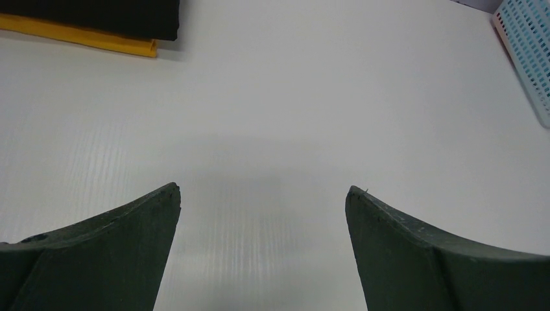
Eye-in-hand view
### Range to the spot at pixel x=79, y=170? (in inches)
About 9.6 inches.

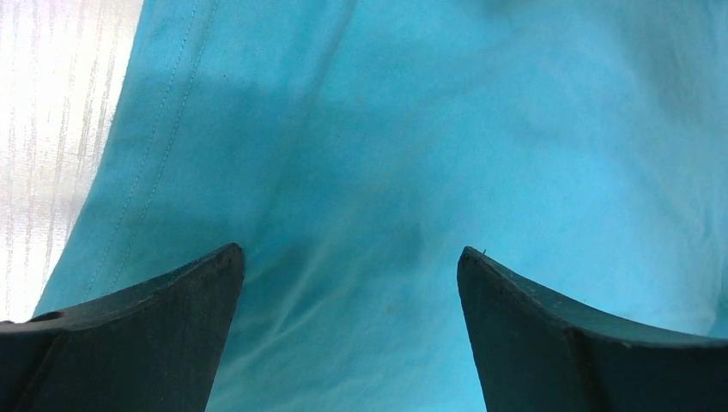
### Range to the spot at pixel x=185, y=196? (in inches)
About 5.4 inches.

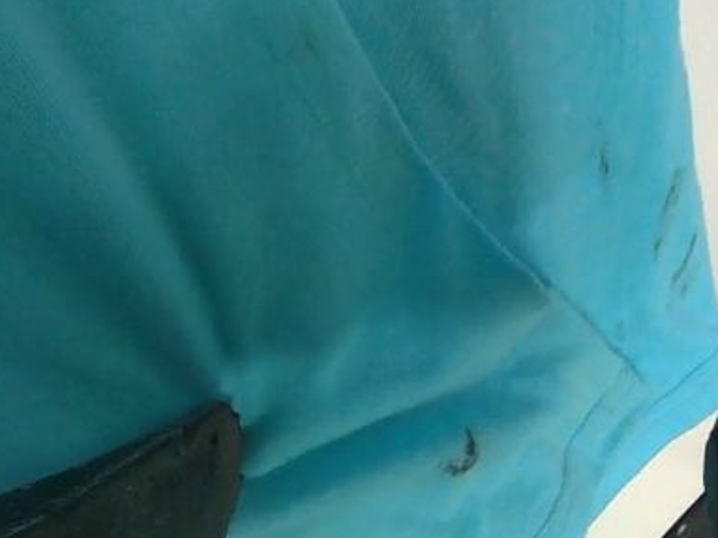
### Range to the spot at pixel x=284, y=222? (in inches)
About 5.5 inches.

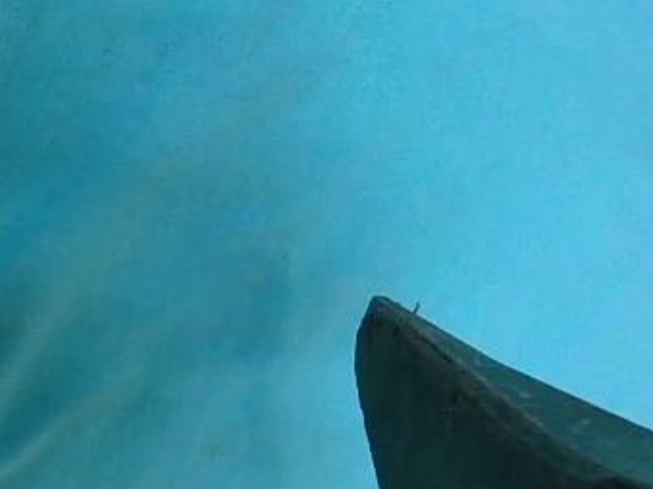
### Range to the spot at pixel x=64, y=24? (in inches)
About 5.9 inches.

